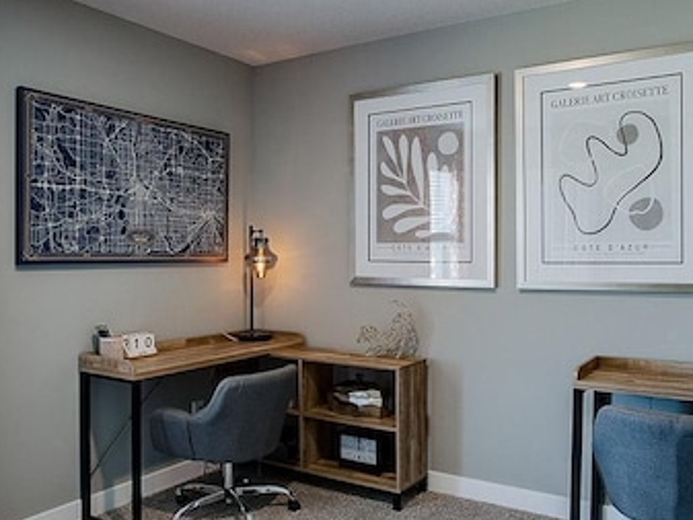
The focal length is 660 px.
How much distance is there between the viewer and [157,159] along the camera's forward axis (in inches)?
144

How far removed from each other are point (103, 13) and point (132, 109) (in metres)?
0.47

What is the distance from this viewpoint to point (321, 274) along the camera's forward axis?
402 centimetres

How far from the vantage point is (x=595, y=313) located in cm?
308

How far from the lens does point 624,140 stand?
2975 mm

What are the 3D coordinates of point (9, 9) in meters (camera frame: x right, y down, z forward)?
(-1.47, -1.10, 3.07)

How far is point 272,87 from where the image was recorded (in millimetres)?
4248

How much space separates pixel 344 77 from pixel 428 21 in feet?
2.15

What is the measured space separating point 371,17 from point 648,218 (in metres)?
1.71

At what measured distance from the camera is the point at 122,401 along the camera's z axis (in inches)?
139

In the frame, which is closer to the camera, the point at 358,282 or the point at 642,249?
the point at 642,249

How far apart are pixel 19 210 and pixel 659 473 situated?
9.33ft

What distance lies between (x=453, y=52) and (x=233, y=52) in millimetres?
1353

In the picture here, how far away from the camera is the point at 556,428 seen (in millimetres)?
3177

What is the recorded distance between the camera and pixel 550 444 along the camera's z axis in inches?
126

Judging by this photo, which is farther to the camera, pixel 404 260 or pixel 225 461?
pixel 404 260

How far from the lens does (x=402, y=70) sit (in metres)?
3.71

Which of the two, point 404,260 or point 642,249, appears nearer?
point 642,249

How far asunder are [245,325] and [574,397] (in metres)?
2.27

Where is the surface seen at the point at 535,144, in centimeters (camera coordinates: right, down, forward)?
(94, -57, 322)

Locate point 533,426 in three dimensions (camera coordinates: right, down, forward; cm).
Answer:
(96, 85, 325)
